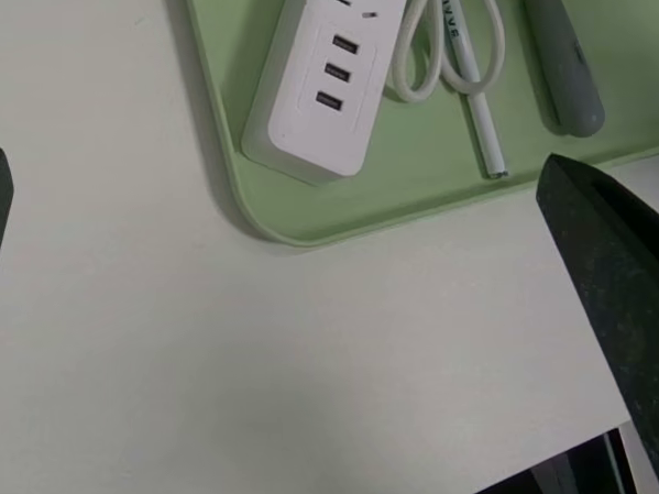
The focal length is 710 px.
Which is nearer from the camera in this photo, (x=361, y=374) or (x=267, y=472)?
(x=267, y=472)

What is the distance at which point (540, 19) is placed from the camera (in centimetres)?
39.8

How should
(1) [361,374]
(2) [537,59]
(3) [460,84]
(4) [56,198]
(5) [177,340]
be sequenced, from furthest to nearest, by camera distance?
(2) [537,59]
(3) [460,84]
(1) [361,374]
(5) [177,340]
(4) [56,198]

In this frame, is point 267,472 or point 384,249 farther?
point 384,249

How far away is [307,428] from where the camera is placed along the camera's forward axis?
1.092 feet

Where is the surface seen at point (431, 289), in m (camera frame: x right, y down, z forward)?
(0.050, 0.021, 0.370)

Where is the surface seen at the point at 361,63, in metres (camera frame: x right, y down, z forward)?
(0.014, -0.083, 0.319)

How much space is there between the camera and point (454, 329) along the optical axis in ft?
1.230

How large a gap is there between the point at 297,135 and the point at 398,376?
131 millimetres

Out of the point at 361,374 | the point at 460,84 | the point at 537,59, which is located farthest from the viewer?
the point at 537,59

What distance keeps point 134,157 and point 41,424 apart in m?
0.117

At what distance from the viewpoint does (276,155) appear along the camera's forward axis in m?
0.308

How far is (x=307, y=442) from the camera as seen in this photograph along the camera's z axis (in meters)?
0.332

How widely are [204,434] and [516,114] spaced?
0.773ft

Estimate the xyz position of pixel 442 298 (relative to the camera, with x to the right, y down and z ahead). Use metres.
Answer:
(0.055, 0.025, 0.372)

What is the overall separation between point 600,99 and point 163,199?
26.7 cm

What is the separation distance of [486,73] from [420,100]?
0.118 feet

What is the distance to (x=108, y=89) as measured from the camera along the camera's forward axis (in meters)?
0.296

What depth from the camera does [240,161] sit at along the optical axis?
1.056 ft

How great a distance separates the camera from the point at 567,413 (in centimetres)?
40.6

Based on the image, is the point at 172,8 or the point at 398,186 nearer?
the point at 172,8

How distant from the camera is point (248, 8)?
328 mm

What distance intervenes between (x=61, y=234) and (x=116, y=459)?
96mm
